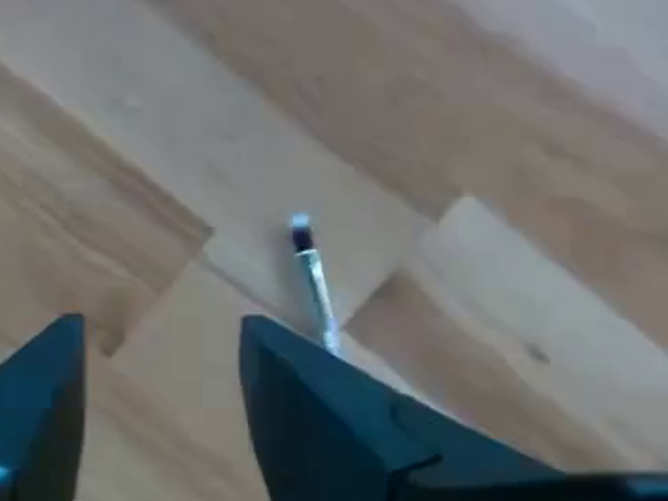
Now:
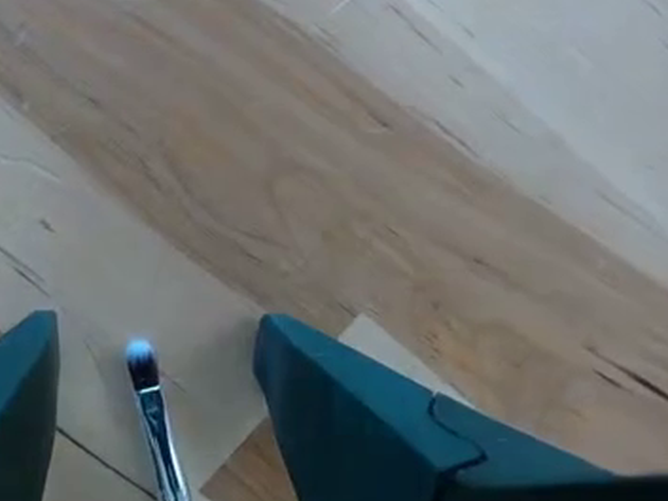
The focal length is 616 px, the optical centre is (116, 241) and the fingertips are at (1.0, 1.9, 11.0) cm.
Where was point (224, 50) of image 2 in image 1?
out of view
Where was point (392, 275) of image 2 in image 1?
[490, 163]
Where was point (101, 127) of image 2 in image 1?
[271, 61]
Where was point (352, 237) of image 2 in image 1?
[460, 136]
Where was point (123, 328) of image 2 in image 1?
[283, 205]
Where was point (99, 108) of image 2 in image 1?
[270, 48]
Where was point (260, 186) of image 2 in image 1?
[388, 101]
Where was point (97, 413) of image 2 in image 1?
[264, 274]
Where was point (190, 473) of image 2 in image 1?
[337, 311]
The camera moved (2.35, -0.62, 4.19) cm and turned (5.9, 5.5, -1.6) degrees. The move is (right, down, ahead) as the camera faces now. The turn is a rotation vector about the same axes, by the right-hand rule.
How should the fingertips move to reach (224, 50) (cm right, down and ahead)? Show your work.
Match in image 1: out of view, so can't triangulate
Depth by eye ≈ 9.1 cm
Right of the camera = (x - centre x) · depth / focal length = (224 - 116) · 9.1 / 616 = 1.6 cm
Down from the camera = (y - centre y) · depth / focal length = (50 - 241) · 9.1 / 616 = -2.8 cm
Offset = (right, down, depth) - fingertips = (1.6, -2.8, 9.1) - (1.0, 1.9, 11.0) = (0.6, -4.7, -1.9) cm
Between the fingers? no
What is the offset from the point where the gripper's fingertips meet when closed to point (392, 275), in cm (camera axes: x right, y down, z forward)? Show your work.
Match in image 1: (490, 163)
Lens distortion: small
With the camera's turn undone = (490, 163) rotated by (-5.9, -5.5, 1.6) degrees = (412, 238)
Disparity in y = 238 - 275 = -37 px
Pixels from centre = 238 - 241 = -3 px
Depth = (focal length · move down - pixels from centre · move ahead) / disparity = (616 · (-0.62) - (-3) · 4.19) / (-37) = (-381.92 - (-12.57)) / (-37) = -369.35 / (-37) = 10.0 cm
Right of the camera = (x - centre x) · depth / focal length = (392 - 116) · 10.0 / 616 = 4.5 cm
Down from the camera = (y - centre y) · depth / focal length = (275 - 241) · 10.0 / 616 = 0.6 cm
Offset = (right, down, depth) - fingertips = (4.5, 0.6, 10.0) - (1.0, 1.9, 11.0) = (3.5, -1.3, -1.0) cm
Between the fingers? maybe
